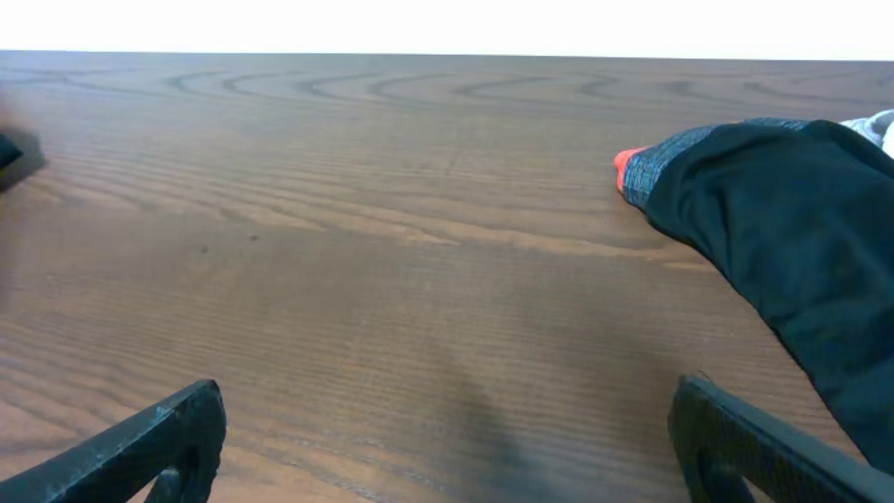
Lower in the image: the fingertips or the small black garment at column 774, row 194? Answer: the fingertips
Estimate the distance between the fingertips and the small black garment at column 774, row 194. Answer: 0.289 m
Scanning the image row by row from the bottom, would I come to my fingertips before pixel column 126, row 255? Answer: yes
